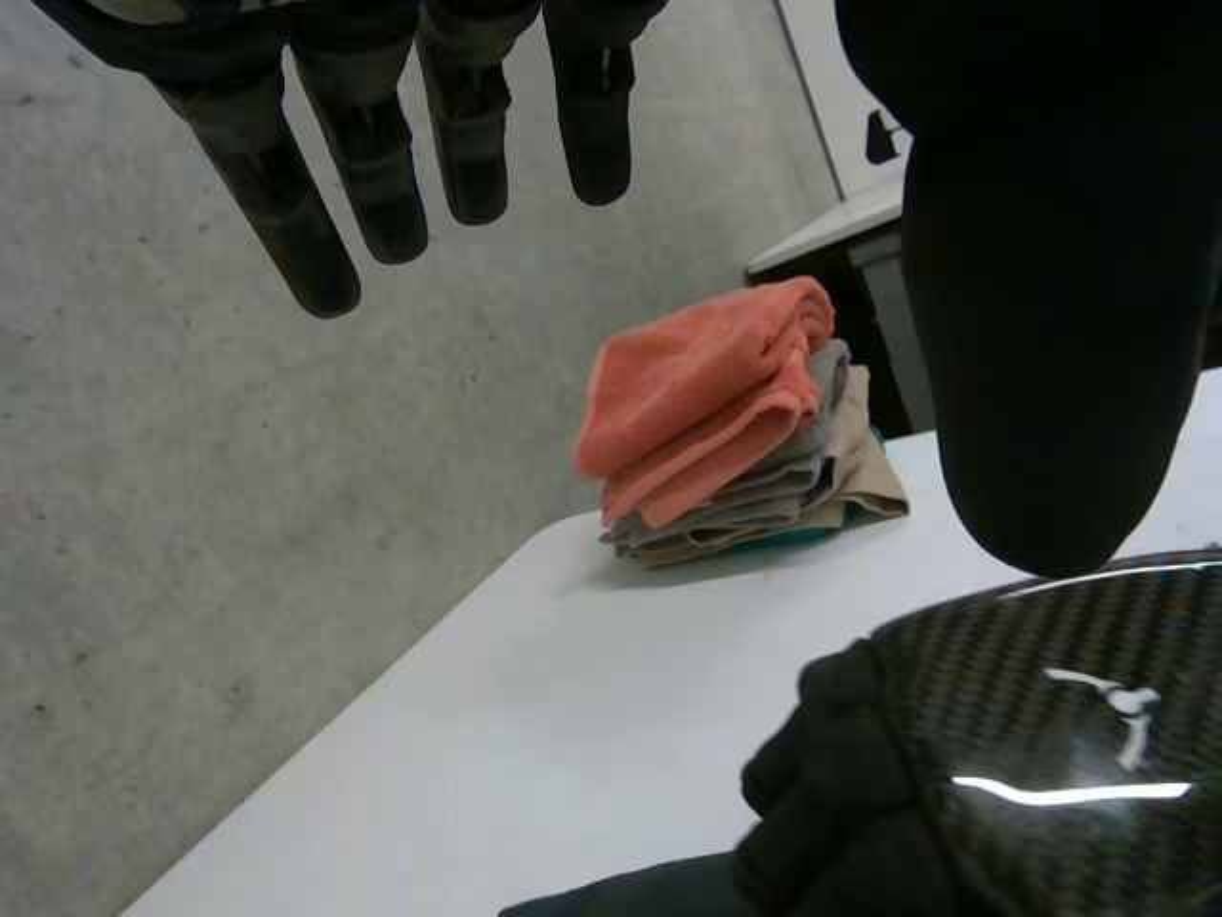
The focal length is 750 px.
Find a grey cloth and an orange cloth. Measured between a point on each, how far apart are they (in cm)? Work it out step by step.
Grey cloth: at (770, 491), depth: about 55.9 cm
Orange cloth: at (669, 377), depth: about 56.5 cm
Difference in the image plane: about 11.4 cm
Depth difference = 56.5 - 55.9 = 0.6 cm
Distance = sqrt(difference in the image plane^2 + depth difference^2) = sqrt(11.4^2 + 0.6^2) = 11.4 cm
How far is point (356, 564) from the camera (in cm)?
73.5
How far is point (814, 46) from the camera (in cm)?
229.4
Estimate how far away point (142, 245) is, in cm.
62.8
